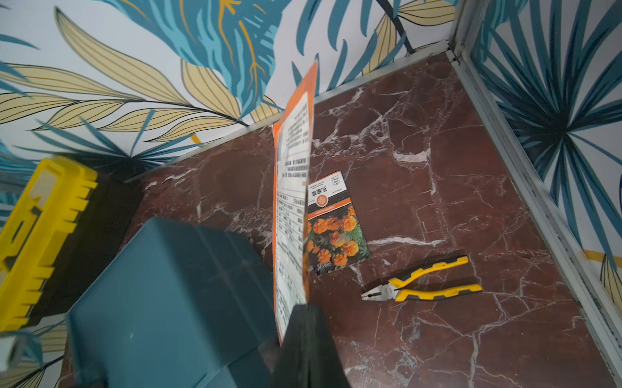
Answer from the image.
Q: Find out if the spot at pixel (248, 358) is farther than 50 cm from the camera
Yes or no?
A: No.
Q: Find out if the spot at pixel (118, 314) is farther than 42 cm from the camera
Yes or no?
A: No.
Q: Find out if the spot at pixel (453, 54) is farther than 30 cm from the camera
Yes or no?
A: Yes.
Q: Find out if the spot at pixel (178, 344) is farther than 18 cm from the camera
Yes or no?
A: Yes.
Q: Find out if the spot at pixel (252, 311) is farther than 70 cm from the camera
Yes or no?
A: No.
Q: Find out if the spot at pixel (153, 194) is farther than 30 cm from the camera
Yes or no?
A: Yes.
